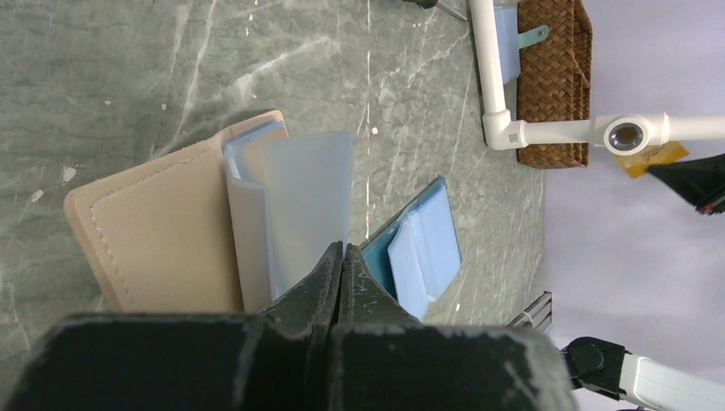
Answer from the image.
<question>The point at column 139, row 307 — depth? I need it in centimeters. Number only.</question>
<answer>15.9</answer>
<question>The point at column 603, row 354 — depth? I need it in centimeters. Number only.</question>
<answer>50.1</answer>
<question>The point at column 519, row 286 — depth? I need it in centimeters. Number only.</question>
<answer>62.4</answer>
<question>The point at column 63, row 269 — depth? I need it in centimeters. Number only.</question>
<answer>14.4</answer>
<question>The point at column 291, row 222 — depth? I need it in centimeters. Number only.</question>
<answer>17.8</answer>
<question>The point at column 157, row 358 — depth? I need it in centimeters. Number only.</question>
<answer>3.1</answer>
